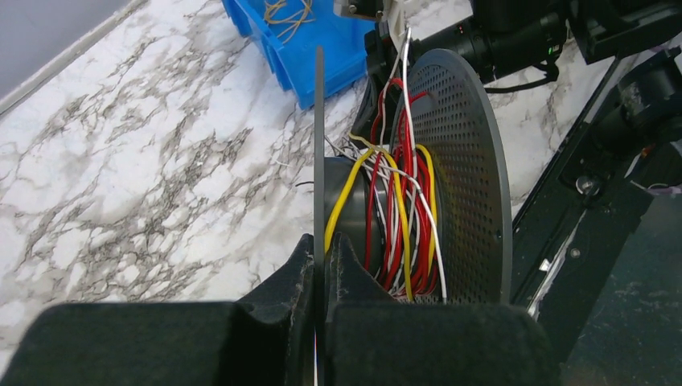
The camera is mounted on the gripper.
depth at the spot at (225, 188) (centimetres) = 48.8
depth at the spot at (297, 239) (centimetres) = 46.3
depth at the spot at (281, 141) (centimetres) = 51.1
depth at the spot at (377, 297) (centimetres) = 8.1
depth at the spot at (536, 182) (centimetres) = 48.2
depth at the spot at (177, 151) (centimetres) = 50.9
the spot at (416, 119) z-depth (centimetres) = 20.0
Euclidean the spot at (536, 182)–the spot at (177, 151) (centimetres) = 51.5
